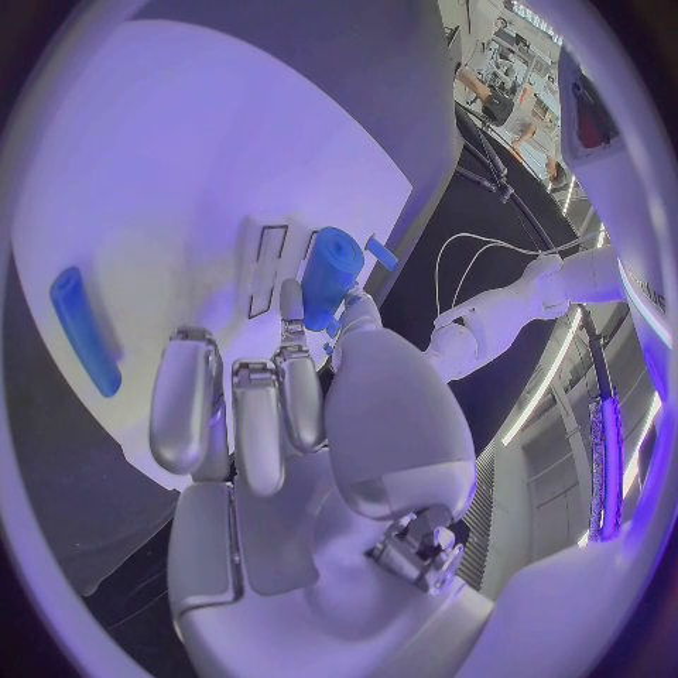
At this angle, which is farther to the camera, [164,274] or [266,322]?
[266,322]

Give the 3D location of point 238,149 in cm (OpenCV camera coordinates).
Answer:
(-4.1, -6.7, 6.2)

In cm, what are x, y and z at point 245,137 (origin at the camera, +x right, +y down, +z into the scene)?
(-3.9, -7.1, 6.1)

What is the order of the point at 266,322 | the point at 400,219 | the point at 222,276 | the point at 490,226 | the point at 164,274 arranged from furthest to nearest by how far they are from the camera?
the point at 490,226, the point at 400,219, the point at 266,322, the point at 222,276, the point at 164,274

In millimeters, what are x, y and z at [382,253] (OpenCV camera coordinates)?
(61, -83, 218)

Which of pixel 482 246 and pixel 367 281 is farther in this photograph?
pixel 482 246

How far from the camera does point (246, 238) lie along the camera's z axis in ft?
0.311

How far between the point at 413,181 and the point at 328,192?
0.213 m

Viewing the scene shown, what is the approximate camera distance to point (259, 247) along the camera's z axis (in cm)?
9.7

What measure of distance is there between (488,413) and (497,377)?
0.175 metres

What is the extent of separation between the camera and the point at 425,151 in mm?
215

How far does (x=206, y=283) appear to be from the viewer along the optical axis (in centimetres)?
9.0

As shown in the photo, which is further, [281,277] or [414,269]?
[414,269]

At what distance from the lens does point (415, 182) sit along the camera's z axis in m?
0.260

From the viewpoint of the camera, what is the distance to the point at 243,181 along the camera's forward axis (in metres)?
0.074

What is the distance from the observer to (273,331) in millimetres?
183

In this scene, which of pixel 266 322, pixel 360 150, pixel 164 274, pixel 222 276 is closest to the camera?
pixel 164 274

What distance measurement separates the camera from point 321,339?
0.319 m

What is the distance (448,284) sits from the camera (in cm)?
61.5

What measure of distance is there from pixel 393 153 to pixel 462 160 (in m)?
0.636

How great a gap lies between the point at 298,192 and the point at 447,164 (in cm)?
47.8

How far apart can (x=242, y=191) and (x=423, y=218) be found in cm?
54.0

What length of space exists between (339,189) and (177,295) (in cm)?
12.8
